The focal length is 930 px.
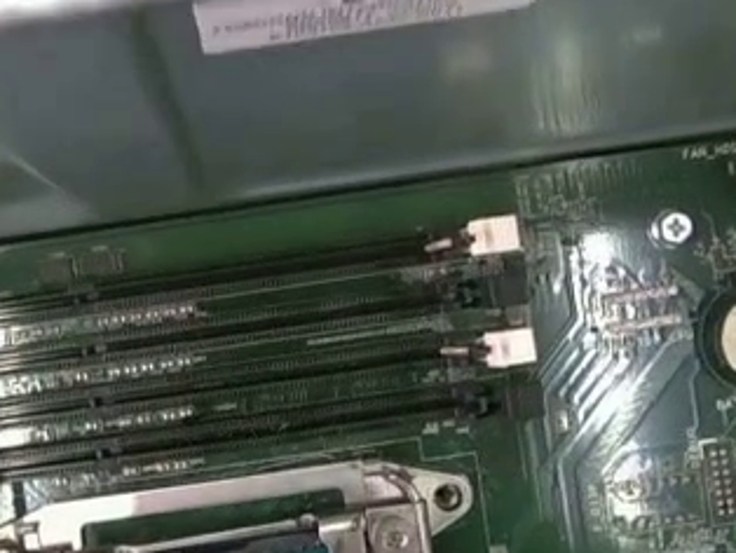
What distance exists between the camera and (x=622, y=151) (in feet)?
0.637

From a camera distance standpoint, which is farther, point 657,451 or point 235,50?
point 657,451

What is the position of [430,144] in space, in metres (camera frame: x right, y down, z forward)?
(0.010, -0.023, 0.162)

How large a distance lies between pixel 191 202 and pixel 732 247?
10.9cm

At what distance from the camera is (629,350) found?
194 millimetres

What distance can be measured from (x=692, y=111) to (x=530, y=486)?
0.077 m

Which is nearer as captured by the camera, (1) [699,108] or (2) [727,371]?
(1) [699,108]

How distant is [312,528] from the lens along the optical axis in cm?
18.2

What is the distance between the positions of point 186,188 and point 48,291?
0.043 metres

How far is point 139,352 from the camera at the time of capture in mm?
181

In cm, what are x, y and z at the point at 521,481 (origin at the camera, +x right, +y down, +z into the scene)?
(3.0, 4.1, 19.1)

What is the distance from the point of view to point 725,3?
100 mm

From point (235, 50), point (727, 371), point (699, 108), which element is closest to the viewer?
point (235, 50)

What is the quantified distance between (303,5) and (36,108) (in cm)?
3.6

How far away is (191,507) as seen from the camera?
18.1 centimetres

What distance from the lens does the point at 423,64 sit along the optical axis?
0.339 ft

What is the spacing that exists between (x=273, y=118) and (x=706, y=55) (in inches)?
2.19

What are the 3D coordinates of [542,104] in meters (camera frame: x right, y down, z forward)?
(0.025, -0.025, 0.140)

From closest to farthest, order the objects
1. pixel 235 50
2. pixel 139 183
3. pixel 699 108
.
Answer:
pixel 235 50 → pixel 139 183 → pixel 699 108

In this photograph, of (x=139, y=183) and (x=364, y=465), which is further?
(x=364, y=465)

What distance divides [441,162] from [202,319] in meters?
0.056

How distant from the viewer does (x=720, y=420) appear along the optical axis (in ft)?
0.642

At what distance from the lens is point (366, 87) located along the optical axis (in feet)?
0.362
